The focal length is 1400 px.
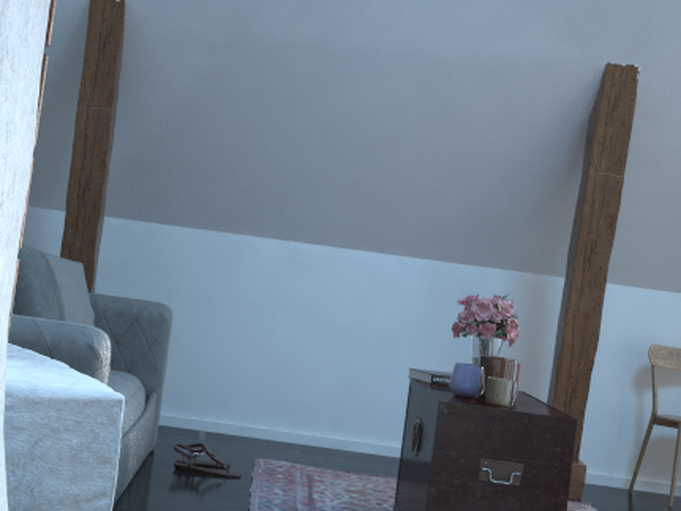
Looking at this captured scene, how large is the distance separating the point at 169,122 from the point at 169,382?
127 centimetres

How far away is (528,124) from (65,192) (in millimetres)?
2191

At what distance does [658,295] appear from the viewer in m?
6.82

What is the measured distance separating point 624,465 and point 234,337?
1.95 metres

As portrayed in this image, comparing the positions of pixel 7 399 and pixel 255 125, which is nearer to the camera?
pixel 7 399

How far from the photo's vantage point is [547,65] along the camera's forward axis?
6.04 metres

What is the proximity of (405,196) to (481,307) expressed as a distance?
1670 mm

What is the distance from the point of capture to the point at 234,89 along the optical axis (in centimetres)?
619

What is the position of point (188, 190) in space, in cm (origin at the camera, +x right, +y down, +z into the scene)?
(-72, -31, 657)

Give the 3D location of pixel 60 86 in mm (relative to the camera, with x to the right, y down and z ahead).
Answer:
(-1260, -761, 6223)

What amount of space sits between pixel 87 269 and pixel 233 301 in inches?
34.4

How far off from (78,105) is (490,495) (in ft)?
8.78

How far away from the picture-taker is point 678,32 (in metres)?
5.90

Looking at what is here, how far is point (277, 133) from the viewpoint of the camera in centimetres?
634

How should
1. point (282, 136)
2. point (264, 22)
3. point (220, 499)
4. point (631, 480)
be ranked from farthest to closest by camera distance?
point (631, 480) > point (282, 136) > point (264, 22) > point (220, 499)

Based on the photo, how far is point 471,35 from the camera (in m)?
5.96

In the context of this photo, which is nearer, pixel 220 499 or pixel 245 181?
pixel 220 499

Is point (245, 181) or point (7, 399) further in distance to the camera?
point (245, 181)

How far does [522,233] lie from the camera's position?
6636 mm

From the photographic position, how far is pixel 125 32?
19.8 feet

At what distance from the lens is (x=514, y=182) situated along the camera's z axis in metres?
6.45

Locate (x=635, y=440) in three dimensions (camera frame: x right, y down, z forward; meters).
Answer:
(1.40, 0.87, 6.81)

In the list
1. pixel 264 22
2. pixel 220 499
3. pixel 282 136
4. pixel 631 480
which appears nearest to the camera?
pixel 220 499
